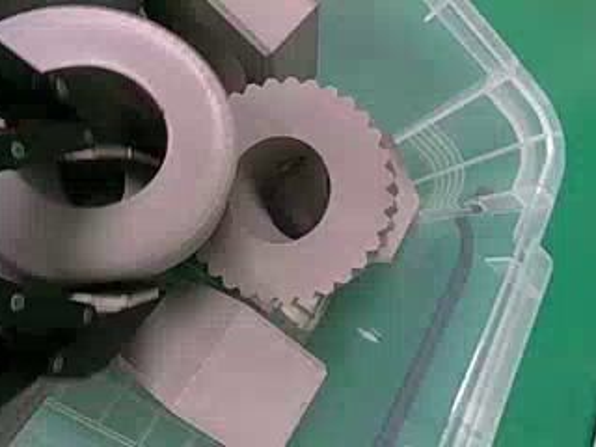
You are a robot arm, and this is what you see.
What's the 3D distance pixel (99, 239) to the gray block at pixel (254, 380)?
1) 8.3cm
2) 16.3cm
1) 8.3cm

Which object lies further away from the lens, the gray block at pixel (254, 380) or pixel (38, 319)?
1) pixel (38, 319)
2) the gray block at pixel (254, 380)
2) the gray block at pixel (254, 380)

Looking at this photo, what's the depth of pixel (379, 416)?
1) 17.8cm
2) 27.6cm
1) 17.8cm

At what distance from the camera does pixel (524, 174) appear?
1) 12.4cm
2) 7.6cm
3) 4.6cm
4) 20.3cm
4) 20.3cm

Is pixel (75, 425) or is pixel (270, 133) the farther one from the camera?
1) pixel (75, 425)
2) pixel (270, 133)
1) pixel (75, 425)

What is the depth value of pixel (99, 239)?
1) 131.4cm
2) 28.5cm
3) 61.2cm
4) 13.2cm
4) 13.2cm

